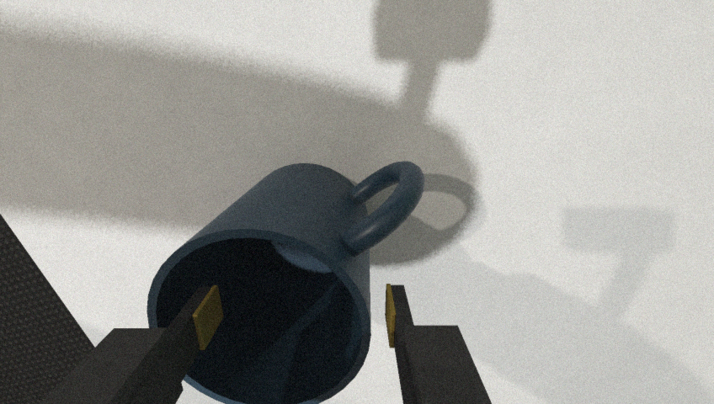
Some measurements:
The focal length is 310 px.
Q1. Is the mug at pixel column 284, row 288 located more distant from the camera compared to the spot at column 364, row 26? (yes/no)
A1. Yes.

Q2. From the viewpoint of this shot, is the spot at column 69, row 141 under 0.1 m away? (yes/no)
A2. No.

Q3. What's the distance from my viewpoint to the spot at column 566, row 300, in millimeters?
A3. 207 mm from the camera.

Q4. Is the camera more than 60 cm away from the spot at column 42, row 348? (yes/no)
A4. Yes.

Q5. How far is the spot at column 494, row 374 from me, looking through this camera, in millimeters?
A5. Around 229 mm.

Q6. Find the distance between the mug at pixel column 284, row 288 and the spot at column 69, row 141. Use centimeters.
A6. Best guess: 15.0 cm.

